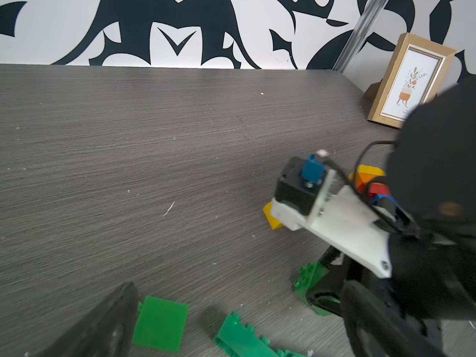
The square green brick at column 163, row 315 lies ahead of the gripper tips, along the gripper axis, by 4.7cm.
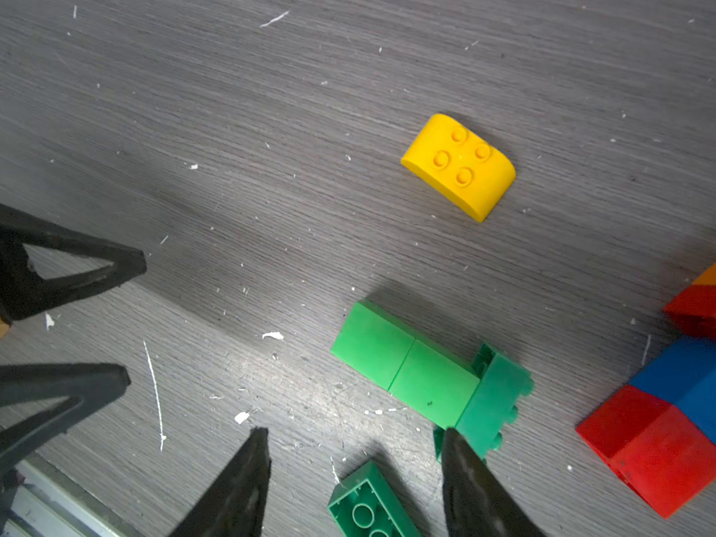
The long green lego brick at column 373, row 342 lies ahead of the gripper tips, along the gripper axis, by 6.8cm.
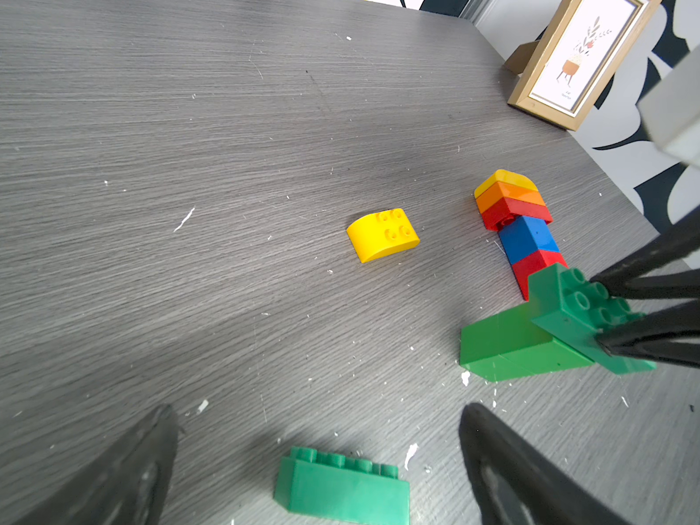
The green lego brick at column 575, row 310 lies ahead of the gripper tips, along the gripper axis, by 6.3cm.
